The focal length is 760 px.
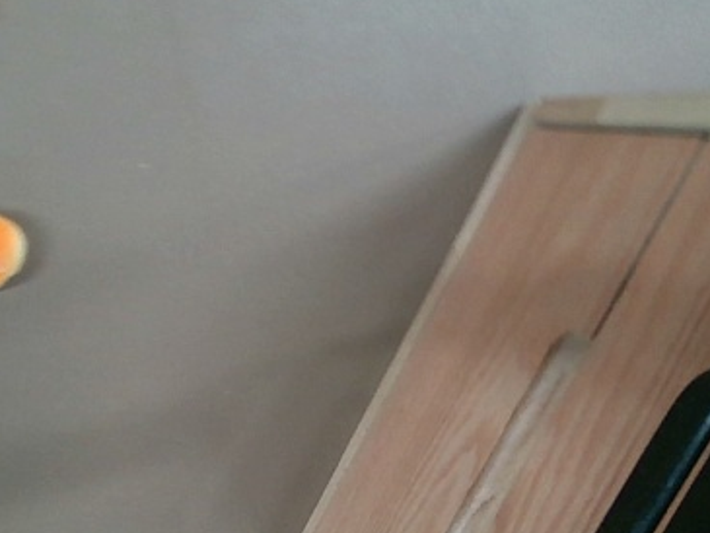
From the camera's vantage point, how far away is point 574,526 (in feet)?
0.890

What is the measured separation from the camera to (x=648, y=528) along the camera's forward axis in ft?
0.680

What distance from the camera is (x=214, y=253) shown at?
425mm

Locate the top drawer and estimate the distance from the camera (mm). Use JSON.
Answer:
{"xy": [658, 504], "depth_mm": 207}

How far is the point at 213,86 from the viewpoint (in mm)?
408

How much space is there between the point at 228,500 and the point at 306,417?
0.236ft

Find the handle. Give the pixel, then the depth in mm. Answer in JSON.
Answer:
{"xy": [701, 504], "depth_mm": 227}

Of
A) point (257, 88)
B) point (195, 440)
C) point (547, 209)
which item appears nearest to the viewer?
point (547, 209)

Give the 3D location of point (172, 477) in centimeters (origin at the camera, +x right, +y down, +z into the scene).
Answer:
(-11.1, 12.8, 44.3)

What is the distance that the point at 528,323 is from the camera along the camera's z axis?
13.95 inches

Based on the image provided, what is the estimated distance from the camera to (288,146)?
0.424 meters

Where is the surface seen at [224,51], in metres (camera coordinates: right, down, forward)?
(-0.069, -0.112, 0.406)

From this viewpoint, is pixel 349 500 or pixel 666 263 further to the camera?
pixel 349 500

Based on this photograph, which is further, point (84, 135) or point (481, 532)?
point (84, 135)

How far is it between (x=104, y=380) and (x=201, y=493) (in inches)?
3.69

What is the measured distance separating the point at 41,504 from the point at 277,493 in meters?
0.142

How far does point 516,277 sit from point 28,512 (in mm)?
310

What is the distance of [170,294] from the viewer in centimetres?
42.2

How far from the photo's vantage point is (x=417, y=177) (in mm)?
447
